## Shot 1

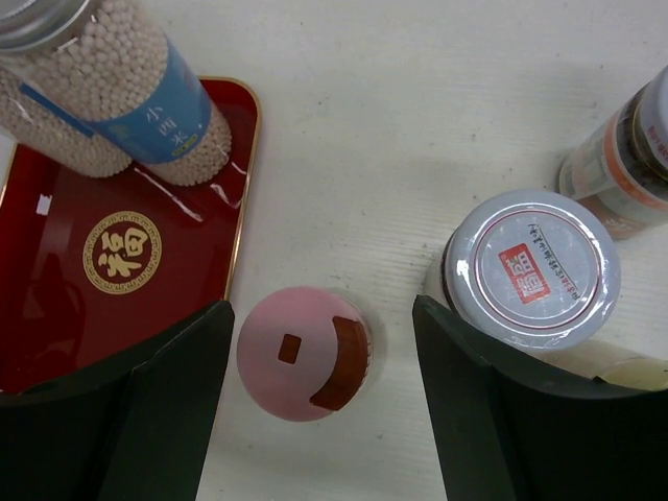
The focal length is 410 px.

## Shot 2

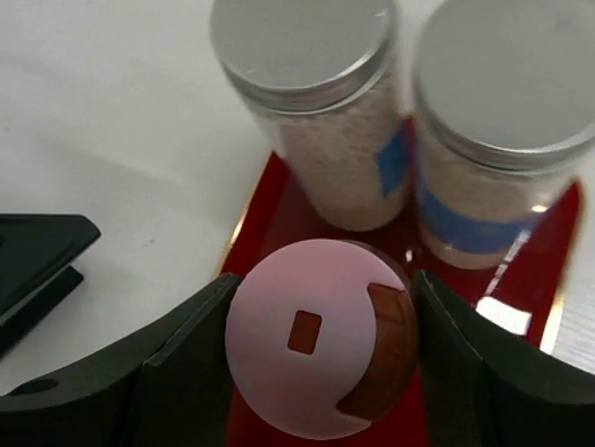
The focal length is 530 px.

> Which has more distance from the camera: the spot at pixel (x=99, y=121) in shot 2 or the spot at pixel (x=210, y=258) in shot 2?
The spot at pixel (x=99, y=121) in shot 2
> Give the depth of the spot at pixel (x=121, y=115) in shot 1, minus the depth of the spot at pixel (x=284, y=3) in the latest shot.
0.025 m
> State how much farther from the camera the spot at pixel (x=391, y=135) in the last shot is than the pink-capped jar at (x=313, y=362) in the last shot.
0.071 m
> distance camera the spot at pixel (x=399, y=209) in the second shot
0.275 m
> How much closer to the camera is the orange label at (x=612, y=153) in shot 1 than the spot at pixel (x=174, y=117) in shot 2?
0.154 m
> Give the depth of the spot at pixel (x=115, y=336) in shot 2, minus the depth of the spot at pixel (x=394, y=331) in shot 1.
0.063 m
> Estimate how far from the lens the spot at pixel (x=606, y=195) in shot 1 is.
0.202 m
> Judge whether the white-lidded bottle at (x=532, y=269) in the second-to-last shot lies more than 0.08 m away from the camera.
Yep
